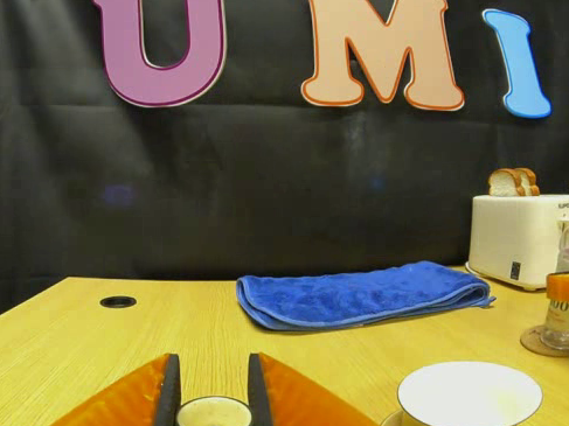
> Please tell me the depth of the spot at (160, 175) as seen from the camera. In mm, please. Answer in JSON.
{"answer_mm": 605}
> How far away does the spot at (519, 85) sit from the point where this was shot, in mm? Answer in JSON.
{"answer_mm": 638}
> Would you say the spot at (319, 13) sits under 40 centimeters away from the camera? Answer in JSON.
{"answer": false}
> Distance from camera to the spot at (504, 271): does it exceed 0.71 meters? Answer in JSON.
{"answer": false}
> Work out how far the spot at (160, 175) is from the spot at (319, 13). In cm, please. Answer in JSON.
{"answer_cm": 44}
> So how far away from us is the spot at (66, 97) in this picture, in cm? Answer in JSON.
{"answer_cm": 54}
